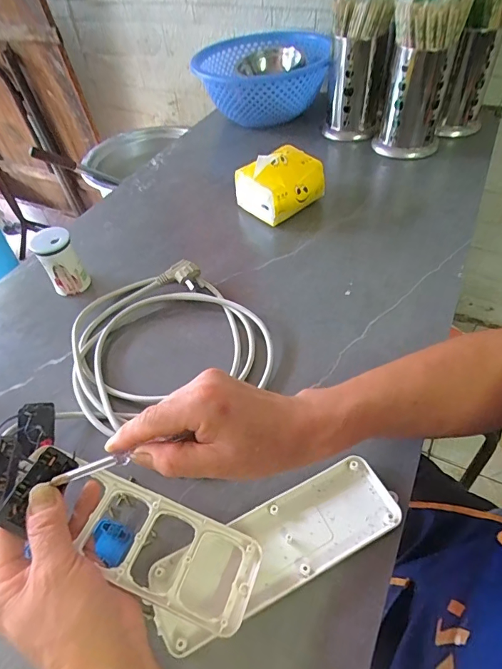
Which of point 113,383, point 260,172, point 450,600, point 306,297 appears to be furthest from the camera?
point 260,172

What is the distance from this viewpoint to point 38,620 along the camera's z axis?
0.234 m

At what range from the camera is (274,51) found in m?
0.842

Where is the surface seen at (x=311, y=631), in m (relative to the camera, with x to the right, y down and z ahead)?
(0.044, 0.218, 0.295)

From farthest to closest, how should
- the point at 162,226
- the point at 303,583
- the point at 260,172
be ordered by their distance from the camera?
the point at 162,226 > the point at 260,172 > the point at 303,583

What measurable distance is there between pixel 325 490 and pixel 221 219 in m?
0.454

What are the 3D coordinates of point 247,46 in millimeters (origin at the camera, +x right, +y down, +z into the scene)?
(-7, -634, 888)

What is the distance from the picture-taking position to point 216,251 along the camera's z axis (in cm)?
59.8

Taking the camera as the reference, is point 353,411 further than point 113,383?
No

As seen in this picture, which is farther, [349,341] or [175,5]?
[175,5]

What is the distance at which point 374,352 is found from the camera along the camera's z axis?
1.497ft

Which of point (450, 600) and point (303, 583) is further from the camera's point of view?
point (450, 600)

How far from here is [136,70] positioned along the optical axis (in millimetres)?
1092

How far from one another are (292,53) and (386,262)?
55.1 cm

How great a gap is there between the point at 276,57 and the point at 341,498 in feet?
2.902

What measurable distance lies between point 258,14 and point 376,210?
23.10 inches

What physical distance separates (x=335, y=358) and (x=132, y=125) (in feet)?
3.729

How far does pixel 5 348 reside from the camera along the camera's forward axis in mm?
500

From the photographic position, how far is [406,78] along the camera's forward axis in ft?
2.073

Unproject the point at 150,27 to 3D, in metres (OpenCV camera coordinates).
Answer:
(-0.246, -0.749, 0.983)

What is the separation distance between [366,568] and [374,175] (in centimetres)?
60.0

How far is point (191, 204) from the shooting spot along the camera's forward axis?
0.679m

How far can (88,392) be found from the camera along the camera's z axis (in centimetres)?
43.1
